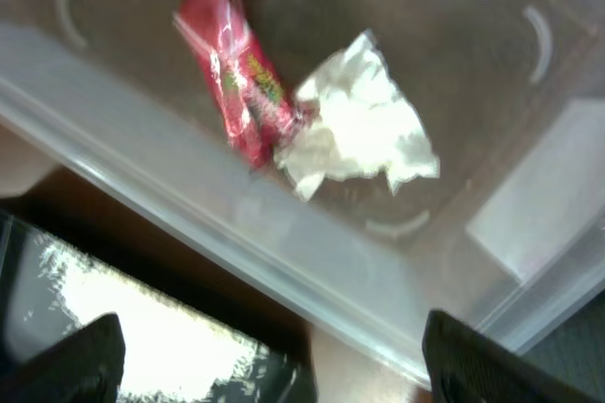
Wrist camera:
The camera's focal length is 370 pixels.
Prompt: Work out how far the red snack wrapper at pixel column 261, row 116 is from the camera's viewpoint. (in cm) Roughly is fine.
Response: I'd estimate 19 centimetres.

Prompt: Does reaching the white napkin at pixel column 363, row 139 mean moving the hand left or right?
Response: That's right.

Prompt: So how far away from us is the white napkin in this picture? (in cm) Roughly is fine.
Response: The depth is 18 centimetres.

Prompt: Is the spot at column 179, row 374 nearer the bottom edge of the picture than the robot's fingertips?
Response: Yes.

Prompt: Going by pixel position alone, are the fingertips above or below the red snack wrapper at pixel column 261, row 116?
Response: The fingertips appear below the red snack wrapper at pixel column 261, row 116 in the frame.

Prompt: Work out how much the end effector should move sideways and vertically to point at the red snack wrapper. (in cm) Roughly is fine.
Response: Approximately 1 centimetre to the left and 3 centimetres up.

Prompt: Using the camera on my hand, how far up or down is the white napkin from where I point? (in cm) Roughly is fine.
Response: That's 2 centimetres up, gripper frame.

